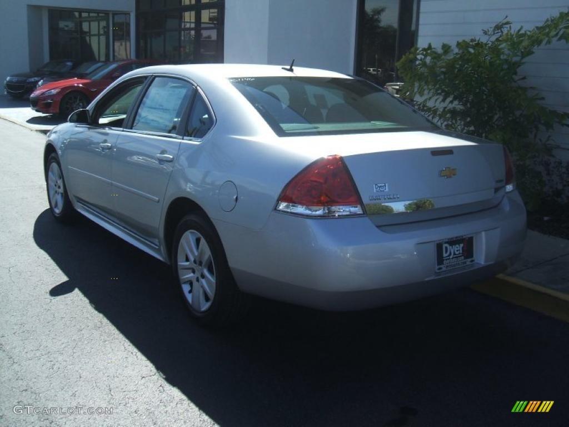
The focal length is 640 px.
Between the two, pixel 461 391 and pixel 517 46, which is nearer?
pixel 461 391

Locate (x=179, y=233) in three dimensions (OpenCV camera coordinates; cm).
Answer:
(-68, 13, 417)

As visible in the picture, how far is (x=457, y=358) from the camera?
3775 millimetres

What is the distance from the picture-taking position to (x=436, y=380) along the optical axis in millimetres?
3510

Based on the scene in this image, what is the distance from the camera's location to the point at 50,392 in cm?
331

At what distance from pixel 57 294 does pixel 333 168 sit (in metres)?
2.45

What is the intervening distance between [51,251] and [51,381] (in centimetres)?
246

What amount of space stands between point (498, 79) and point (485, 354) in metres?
3.65

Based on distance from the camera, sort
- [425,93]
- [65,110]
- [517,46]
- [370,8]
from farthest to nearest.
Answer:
[65,110] → [370,8] → [425,93] → [517,46]

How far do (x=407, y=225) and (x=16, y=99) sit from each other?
2213 centimetres

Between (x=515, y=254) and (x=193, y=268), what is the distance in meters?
2.00

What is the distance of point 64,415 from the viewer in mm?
3115

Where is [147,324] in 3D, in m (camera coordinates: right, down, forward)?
(-0.89, 0.72, 4.19)

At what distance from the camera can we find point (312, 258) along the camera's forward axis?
10.7 feet

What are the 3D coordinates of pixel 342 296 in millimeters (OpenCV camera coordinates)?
(297, 429, 3322)

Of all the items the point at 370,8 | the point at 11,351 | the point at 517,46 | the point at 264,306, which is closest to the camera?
the point at 11,351

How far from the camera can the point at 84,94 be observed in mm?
16469

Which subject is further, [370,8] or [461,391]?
[370,8]

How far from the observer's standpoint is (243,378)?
350 centimetres

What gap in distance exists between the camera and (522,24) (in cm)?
757

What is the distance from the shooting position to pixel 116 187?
500cm

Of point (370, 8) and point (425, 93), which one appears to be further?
point (370, 8)

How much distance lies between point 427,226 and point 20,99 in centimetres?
2196
